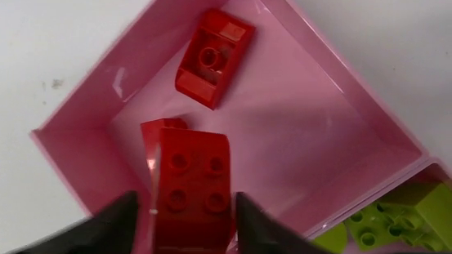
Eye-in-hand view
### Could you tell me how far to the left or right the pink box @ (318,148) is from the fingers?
Right 9 centimeters.

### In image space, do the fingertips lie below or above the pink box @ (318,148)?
Below.

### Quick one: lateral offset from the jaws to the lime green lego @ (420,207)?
Right 12 centimeters.

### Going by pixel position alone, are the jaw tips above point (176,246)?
Yes.

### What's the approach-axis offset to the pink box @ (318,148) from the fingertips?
Approximately 6 centimeters.

